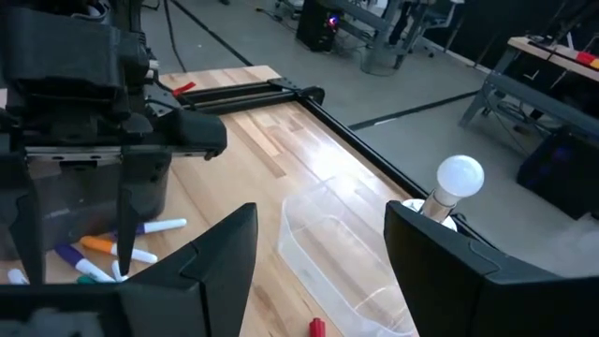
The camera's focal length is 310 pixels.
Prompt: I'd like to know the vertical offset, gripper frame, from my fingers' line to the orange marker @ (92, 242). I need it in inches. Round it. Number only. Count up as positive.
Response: -6

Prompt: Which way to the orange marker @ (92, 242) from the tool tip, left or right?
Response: left

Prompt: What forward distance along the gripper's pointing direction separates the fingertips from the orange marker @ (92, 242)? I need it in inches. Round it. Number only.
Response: 8

